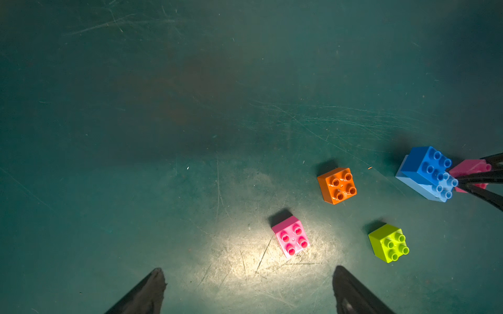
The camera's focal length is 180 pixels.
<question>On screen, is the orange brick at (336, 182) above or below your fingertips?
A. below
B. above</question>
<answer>B</answer>
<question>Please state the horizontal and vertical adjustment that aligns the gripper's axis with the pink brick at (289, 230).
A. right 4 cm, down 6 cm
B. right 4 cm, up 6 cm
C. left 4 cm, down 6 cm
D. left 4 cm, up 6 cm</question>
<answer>A</answer>
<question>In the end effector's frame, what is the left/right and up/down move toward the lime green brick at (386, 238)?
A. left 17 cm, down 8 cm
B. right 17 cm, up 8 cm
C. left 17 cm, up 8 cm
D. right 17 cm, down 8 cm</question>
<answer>D</answer>
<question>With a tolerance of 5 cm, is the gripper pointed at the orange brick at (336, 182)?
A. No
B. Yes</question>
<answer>A</answer>
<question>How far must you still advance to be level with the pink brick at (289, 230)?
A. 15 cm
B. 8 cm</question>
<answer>B</answer>
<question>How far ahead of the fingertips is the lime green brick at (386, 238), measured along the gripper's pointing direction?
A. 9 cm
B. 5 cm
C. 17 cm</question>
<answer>A</answer>
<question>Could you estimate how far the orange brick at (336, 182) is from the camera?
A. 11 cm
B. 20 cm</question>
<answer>B</answer>
